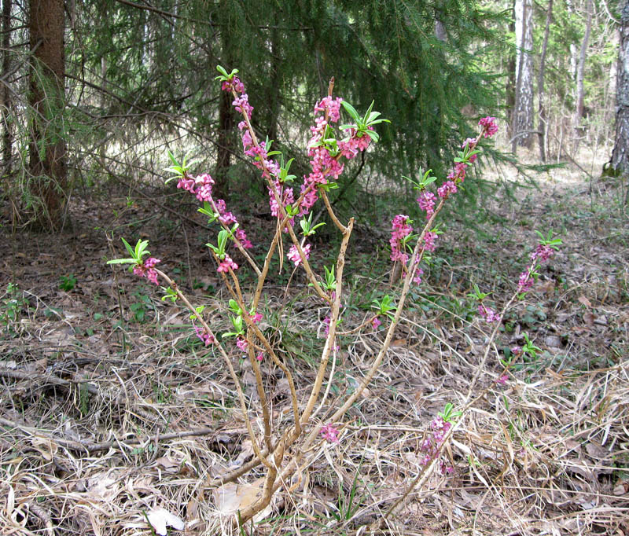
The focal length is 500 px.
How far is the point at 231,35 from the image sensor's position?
3.34m

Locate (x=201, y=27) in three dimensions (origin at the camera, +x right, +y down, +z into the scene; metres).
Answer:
(-0.76, -1.63, 3.36)

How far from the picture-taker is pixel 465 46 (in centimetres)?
360

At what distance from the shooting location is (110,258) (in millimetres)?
4043

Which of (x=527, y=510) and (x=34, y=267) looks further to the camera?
(x=34, y=267)

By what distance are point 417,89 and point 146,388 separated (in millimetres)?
2652

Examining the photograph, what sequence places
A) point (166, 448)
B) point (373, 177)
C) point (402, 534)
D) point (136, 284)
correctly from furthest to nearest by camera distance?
point (373, 177) > point (136, 284) > point (166, 448) > point (402, 534)

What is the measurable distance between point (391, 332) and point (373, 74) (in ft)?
8.34

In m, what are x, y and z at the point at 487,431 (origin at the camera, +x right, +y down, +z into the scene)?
(0.83, 0.79, 2.39)

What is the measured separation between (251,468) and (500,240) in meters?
4.24

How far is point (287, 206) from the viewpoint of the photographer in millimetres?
1638

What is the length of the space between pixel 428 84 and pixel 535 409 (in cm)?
218

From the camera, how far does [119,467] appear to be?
6.71ft

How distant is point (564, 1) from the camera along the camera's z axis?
14461 millimetres

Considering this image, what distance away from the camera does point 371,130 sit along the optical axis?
1459 millimetres

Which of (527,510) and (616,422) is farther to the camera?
(616,422)

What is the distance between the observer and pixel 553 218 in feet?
20.4

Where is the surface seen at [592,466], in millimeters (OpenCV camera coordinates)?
(1244, 888, 2225)

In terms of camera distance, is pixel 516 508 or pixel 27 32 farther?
pixel 27 32

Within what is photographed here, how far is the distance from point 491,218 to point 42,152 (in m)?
3.43

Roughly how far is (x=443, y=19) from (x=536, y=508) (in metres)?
2.95

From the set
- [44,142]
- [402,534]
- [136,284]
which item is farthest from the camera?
[136,284]

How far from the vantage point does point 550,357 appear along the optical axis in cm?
325
